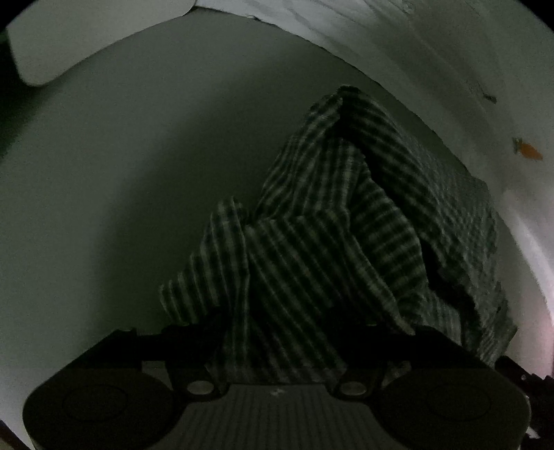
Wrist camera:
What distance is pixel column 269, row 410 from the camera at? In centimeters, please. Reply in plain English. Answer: Looking through the camera, pixel column 269, row 410 is about 5.2 centimeters away.
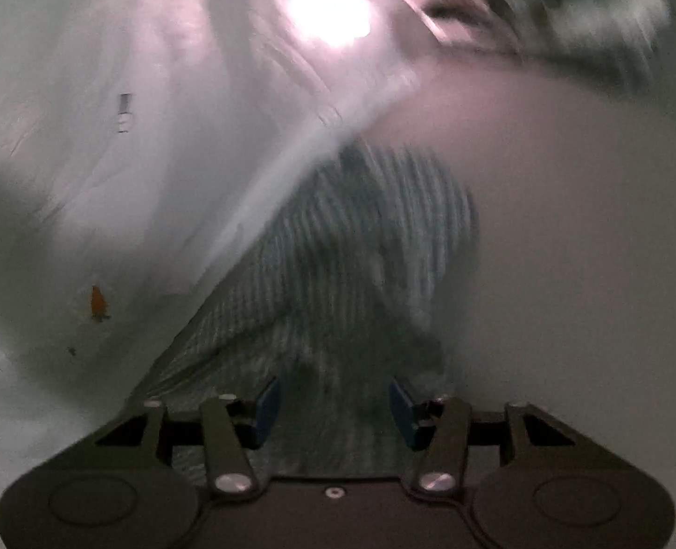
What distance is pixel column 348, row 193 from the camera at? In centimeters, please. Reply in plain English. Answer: Looking through the camera, pixel column 348, row 193 is about 39.9 centimeters away.
